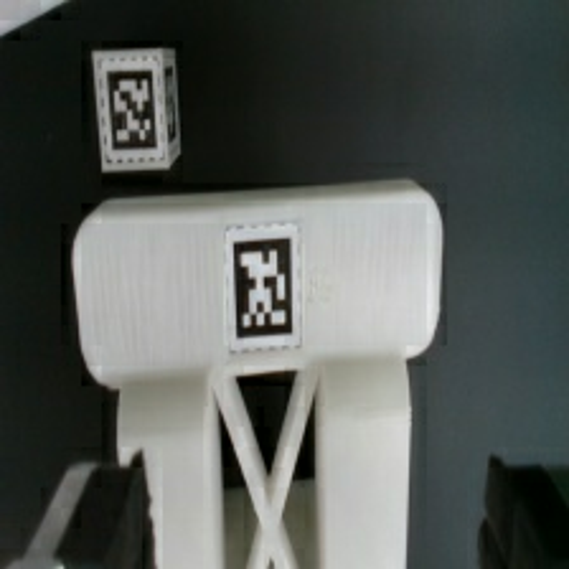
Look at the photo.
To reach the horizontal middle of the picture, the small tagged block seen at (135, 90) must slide right.
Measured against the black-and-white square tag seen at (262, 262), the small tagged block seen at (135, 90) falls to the left in the image.
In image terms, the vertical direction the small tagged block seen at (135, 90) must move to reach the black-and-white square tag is down.
